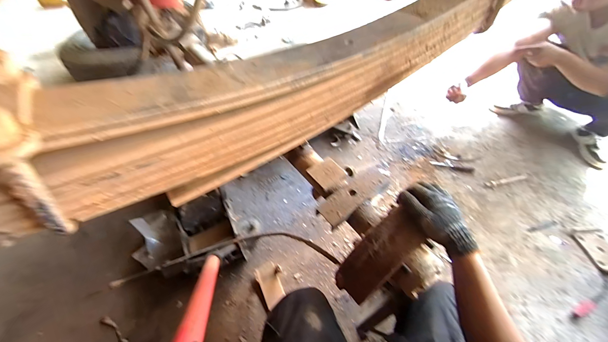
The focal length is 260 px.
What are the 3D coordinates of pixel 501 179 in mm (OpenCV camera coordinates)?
(882, 40, 1147)

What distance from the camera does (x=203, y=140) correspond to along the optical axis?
0.257 meters

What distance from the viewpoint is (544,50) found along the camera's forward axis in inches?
42.45

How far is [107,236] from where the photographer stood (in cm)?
101.0

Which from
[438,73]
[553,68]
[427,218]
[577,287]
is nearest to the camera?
[427,218]

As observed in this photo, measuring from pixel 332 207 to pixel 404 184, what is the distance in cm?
62.6

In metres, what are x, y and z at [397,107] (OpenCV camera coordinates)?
(0.563, -0.386, 1.550)

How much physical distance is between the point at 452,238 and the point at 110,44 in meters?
1.989

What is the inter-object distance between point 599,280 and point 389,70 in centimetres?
101.8

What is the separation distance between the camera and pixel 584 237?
0.880 metres

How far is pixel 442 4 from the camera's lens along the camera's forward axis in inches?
15.07

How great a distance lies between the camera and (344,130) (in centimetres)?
129.0

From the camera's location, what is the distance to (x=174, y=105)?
0.223 metres

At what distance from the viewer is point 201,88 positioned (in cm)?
24.5

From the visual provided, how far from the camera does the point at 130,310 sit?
80.9cm

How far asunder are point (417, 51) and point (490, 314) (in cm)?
41.9

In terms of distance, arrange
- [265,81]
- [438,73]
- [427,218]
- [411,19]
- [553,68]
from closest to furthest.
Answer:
[265,81] < [411,19] < [427,218] < [553,68] < [438,73]

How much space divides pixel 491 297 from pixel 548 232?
0.774m

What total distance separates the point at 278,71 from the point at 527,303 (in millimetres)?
1016

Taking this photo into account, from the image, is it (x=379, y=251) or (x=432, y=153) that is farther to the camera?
(x=432, y=153)

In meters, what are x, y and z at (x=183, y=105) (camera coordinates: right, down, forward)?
(-0.106, -0.058, 0.226)

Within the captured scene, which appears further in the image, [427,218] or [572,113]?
[572,113]

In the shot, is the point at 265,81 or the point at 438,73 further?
the point at 438,73
